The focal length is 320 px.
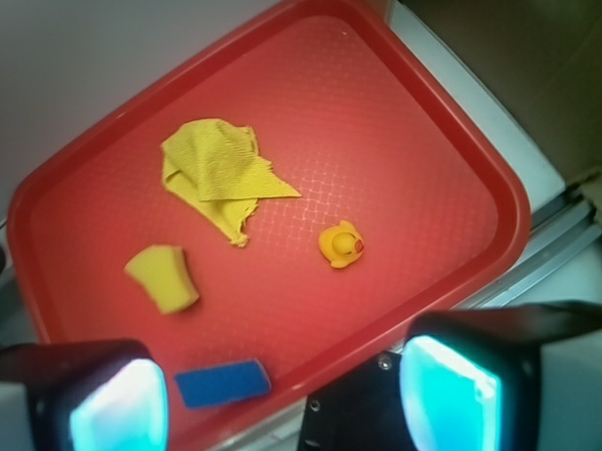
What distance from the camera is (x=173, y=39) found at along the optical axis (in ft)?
0.907

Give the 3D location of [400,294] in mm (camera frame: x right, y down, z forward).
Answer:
(77, 53, 251)

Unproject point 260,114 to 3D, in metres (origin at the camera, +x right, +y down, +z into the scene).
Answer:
(-0.036, -0.100, 0.289)

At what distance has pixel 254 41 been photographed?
0.981ft

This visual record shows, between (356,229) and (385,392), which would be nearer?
(385,392)

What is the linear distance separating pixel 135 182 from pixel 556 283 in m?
0.370

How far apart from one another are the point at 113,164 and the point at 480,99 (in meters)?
0.341

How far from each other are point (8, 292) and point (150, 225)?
175 millimetres

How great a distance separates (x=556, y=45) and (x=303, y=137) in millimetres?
193

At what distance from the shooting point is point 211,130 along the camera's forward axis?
0.247m

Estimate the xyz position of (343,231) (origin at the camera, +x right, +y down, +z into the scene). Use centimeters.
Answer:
(3.2, 0.5, 24.6)

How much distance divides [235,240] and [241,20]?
20.7 cm

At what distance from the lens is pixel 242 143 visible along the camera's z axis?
0.870 feet

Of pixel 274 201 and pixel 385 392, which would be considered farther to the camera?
pixel 274 201

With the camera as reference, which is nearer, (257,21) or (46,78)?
(46,78)

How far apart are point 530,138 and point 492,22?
0.329ft

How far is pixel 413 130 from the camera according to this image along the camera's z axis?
273 millimetres

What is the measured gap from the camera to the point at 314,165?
0.906 ft

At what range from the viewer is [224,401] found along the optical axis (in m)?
0.230

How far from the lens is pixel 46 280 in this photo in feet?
0.933

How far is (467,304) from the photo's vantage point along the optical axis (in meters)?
0.240
